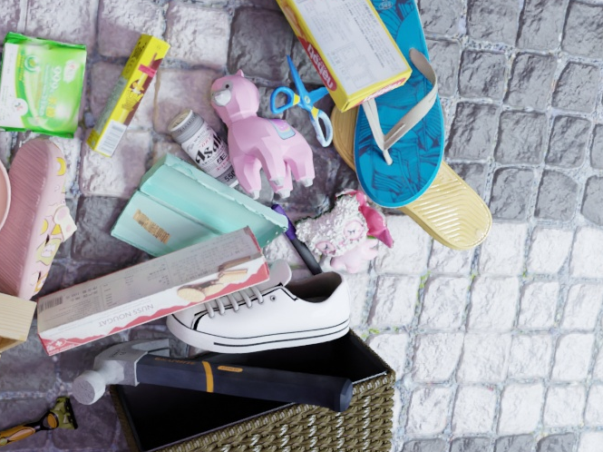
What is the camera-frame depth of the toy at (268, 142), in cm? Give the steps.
Opposite edges: (238, 70), (286, 197)
True size across the line of sight ≈ 16.8 cm
Size in pixels = √((286 - 238)² + (197 - 70)²) = 136 px
Focal length ≈ 830 px
Depth = focal length · true size / size in pixels = 830 · 16.8 / 136 = 102.5 cm
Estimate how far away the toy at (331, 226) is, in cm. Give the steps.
Opposite edges: (326, 212), (365, 270)
True size across the line of sight ≈ 9.2 cm
Size in pixels = √((365 - 326)² + (270 - 212)²) = 70 px
Depth = focal length · true size / size in pixels = 830 · 9.2 / 70 = 109.1 cm
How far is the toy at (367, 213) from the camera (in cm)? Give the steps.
Opposite edges: (348, 189), (391, 246)
True size across the line of sight ≈ 9.6 cm
Size in pixels = √((391 - 348)² + (246 - 189)²) = 71 px
Depth = focal length · true size / size in pixels = 830 · 9.6 / 71 = 112.2 cm
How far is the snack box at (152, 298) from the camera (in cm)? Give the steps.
Opposite edges: (36, 329), (262, 252)
True size across the line of sight ≈ 28.5 cm
Size in pixels = √((262 - 36)² + (329 - 252)²) = 239 px
Depth = focal length · true size / size in pixels = 830 · 28.5 / 239 = 99.0 cm
